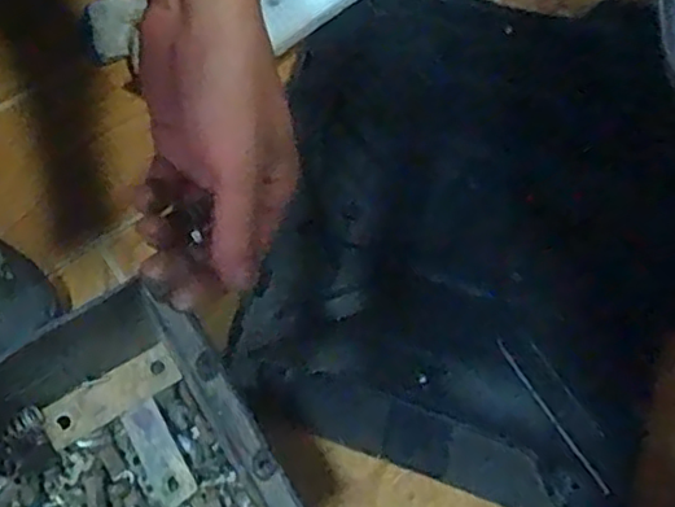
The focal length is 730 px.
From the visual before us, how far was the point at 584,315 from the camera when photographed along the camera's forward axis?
53.6 cm

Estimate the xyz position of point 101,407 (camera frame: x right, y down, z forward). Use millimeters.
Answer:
(-140, 89, 434)

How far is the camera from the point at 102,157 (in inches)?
21.95

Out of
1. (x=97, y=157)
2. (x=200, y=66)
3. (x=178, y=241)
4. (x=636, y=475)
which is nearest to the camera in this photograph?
(x=200, y=66)

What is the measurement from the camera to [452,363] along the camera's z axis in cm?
51.9

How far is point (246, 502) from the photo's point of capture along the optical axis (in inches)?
17.48

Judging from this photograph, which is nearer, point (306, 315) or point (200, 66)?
point (200, 66)

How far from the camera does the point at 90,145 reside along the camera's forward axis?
560 millimetres

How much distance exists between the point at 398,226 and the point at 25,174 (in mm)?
287

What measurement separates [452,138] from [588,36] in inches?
5.73

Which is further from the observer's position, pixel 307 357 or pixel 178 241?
pixel 307 357

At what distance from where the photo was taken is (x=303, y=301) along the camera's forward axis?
1.701 feet

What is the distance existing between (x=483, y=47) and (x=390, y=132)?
116 mm

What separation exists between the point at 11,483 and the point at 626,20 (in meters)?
0.559

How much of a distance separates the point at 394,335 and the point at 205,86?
26.9 centimetres

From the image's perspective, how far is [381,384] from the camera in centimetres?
51.0

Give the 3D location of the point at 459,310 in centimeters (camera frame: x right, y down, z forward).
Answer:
(8.0, 3.6, 53.3)

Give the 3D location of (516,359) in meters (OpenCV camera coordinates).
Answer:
(0.114, 0.066, 0.523)

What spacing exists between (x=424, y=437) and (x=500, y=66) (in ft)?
0.981

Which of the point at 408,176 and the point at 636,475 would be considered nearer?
the point at 636,475

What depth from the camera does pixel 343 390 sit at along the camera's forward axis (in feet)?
1.658

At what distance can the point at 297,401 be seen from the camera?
0.497 metres

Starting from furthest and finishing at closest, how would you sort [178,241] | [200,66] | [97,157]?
[97,157] > [178,241] > [200,66]
